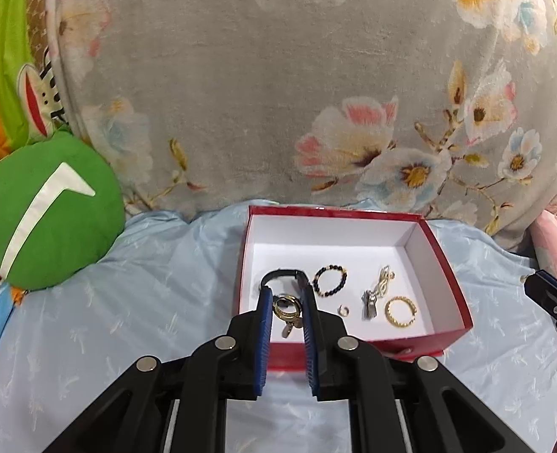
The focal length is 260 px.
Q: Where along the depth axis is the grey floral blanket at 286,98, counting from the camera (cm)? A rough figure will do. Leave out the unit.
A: 38
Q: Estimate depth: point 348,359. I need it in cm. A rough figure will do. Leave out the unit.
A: 7
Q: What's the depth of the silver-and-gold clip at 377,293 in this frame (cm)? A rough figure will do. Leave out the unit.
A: 42
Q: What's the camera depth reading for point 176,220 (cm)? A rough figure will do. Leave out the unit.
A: 55
